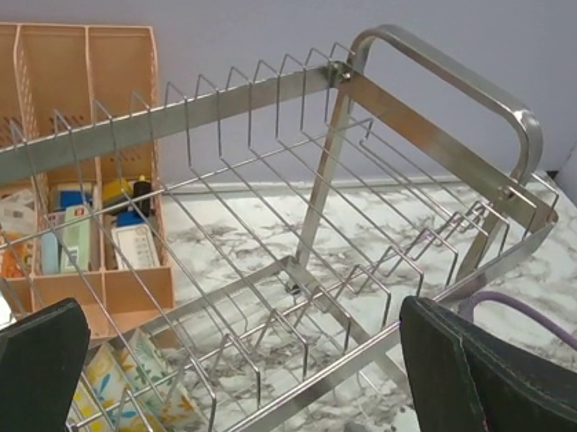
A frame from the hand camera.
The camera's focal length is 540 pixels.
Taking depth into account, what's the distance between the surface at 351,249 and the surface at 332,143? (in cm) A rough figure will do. 31
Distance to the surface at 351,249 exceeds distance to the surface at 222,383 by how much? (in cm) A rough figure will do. 21
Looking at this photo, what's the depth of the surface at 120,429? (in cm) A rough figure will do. 48
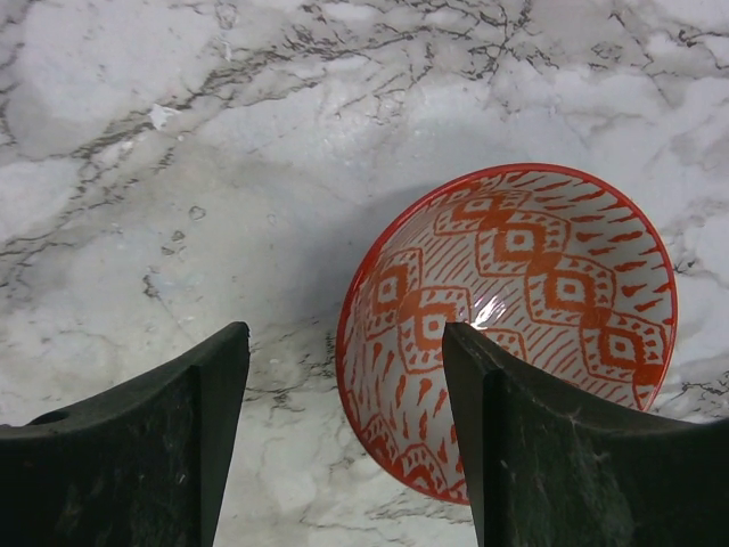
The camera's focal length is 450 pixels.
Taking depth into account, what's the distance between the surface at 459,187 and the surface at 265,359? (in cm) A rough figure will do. 11
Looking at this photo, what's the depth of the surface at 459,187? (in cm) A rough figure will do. 13
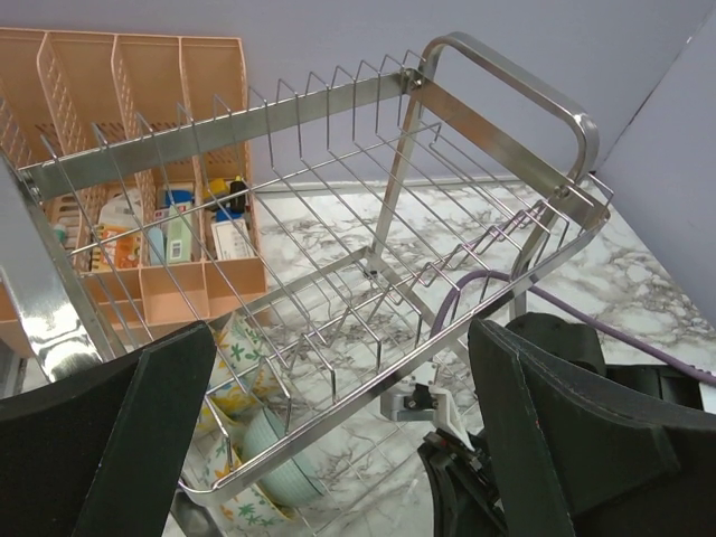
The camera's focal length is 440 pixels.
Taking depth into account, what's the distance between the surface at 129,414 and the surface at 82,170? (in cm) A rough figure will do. 28
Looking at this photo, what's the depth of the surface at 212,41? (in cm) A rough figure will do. 62
